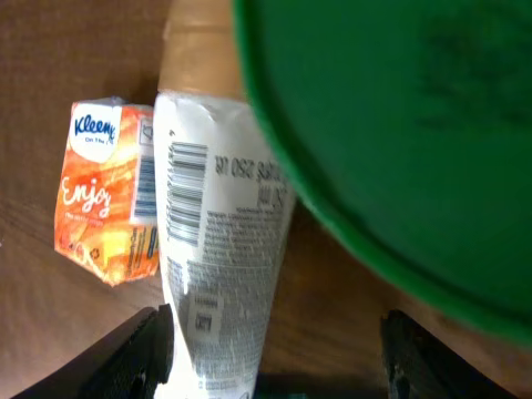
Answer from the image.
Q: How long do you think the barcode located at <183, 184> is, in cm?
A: 2.5 centimetres
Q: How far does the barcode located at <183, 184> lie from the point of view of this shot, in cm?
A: 9.2 centimetres
